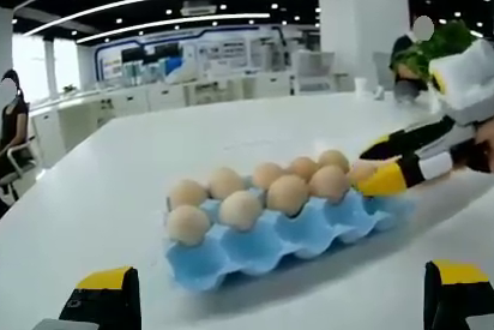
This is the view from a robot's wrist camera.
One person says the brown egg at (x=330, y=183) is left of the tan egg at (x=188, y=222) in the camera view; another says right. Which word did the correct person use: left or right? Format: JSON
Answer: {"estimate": "right"}
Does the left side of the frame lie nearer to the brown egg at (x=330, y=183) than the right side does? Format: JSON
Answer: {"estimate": "no"}
